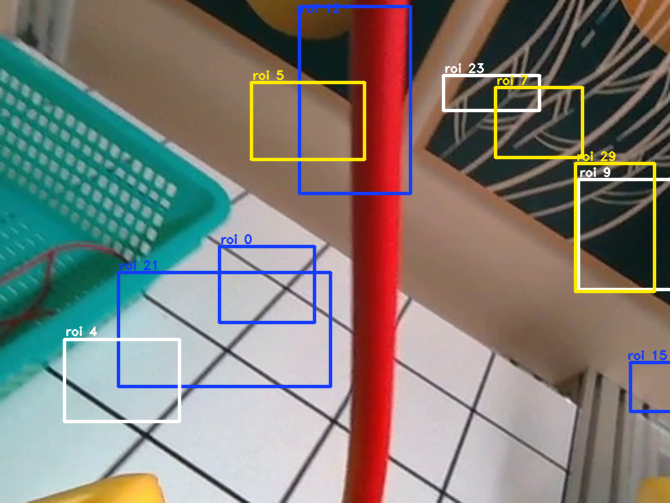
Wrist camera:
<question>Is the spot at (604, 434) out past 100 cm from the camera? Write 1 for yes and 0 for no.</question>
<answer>0</answer>
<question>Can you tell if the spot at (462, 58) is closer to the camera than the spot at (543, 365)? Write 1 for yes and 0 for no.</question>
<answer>1</answer>
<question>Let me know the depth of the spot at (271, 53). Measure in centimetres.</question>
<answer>It's about 69.1 cm away.</answer>
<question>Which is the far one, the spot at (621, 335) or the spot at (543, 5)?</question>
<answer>Farther: the spot at (621, 335)</answer>
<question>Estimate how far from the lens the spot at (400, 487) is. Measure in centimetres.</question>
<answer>48.0 cm, roughly.</answer>
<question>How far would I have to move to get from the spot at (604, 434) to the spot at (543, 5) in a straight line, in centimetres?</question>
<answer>I'd say 40.6 cm.</answer>
